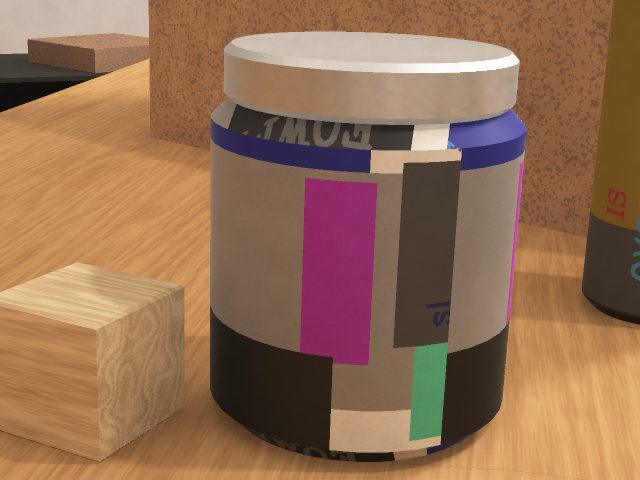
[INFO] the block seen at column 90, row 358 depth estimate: 267 millimeters
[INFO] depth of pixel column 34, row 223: 490 millimeters
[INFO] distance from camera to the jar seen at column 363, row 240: 257 millimeters
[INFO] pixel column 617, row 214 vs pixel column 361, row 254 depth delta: 122 millimeters
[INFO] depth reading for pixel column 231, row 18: 624 millimeters
